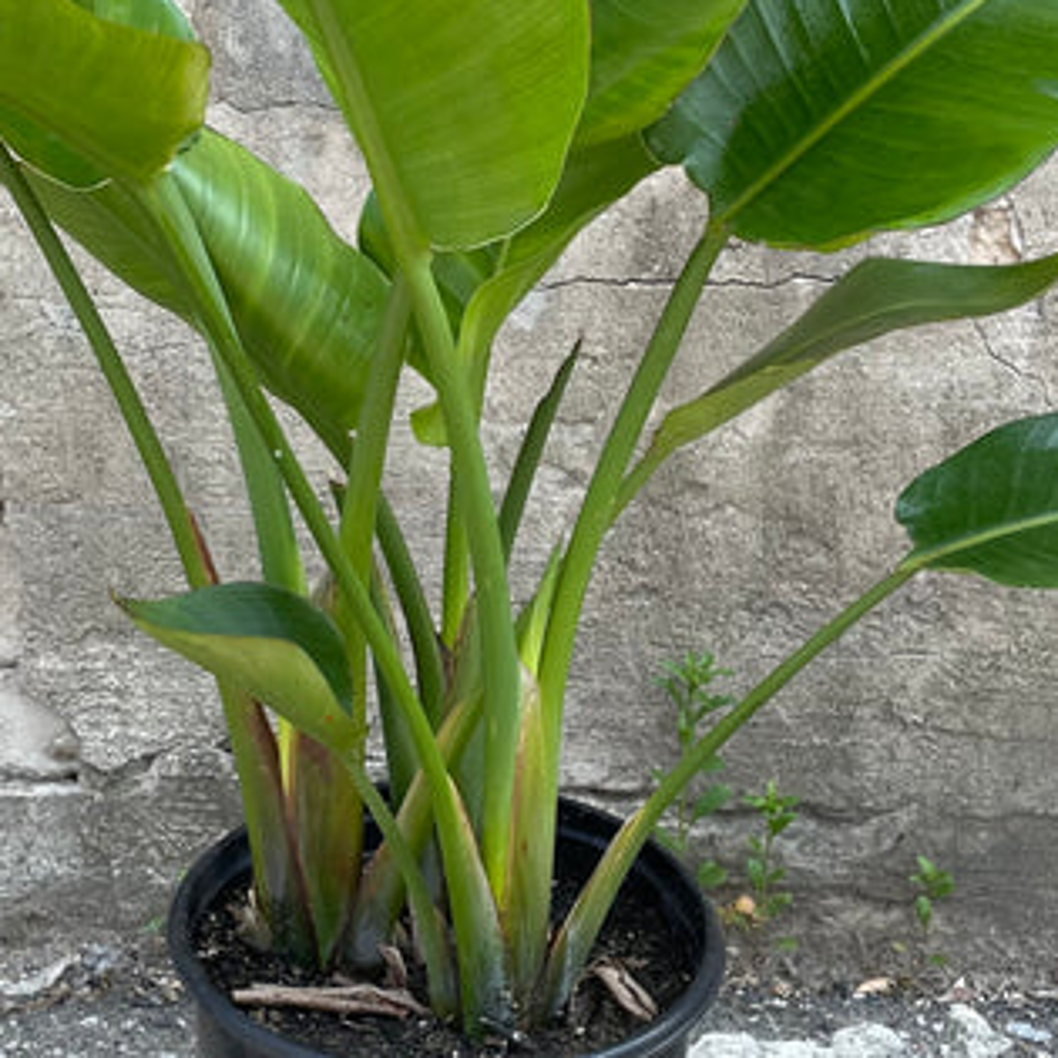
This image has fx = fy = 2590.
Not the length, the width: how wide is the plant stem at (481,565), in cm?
About 1.6 cm.
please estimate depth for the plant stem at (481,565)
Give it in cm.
Its depth is about 123.9 cm.
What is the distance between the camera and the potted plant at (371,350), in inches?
I'd estimate 51.8 in.
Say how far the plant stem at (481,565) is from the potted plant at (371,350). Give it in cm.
Just about 14.3 cm.
